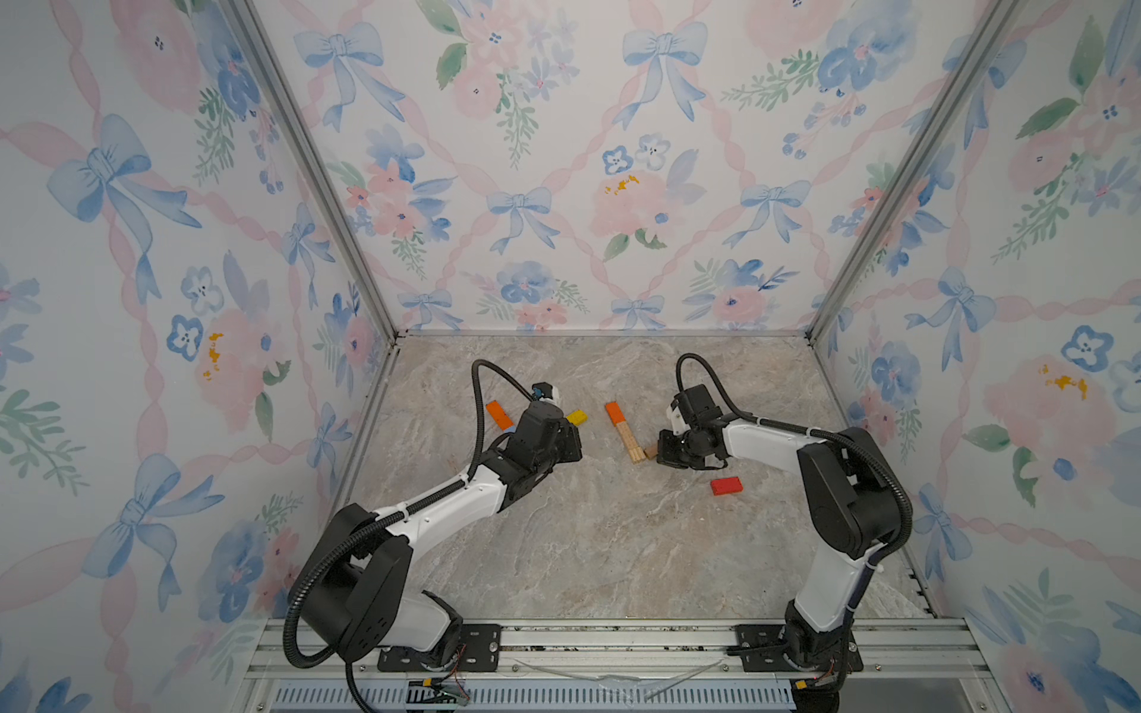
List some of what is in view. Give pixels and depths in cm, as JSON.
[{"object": "long natural wood block", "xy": [632, 445], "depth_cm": 100.3}, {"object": "orange rectangular block", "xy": [617, 415], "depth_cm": 105.9}, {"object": "red rectangular block", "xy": [727, 485], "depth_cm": 94.9}]
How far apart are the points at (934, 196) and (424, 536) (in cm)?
108.6
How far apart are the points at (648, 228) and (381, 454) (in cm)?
80.3
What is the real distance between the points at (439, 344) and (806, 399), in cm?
96.2
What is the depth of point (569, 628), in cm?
79.0
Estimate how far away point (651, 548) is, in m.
0.873
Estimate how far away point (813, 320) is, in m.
1.234
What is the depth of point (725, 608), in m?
0.803
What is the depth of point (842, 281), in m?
1.107
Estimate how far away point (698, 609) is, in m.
0.802
